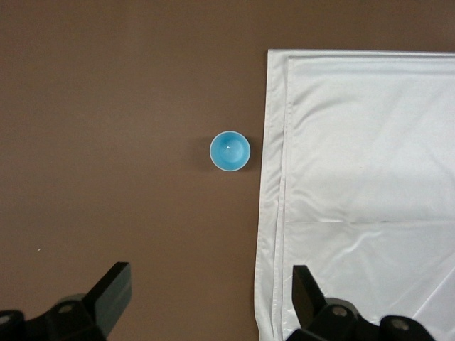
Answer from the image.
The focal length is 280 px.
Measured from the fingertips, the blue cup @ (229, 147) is 0.449 m away.
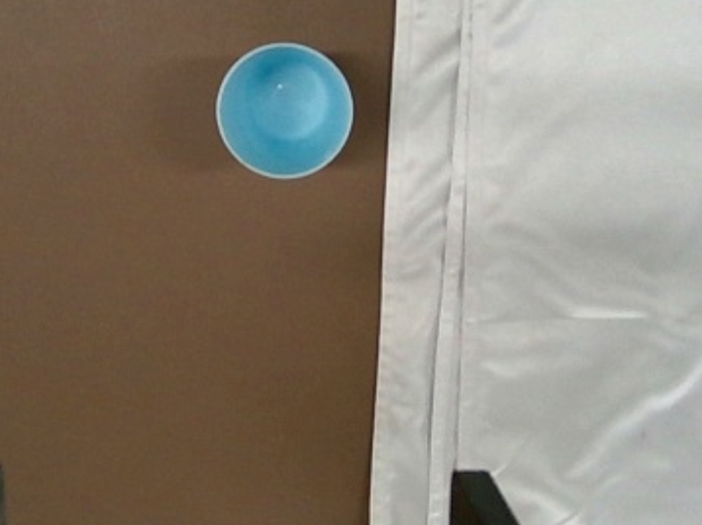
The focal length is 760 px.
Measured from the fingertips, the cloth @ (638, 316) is 0.447 m away.
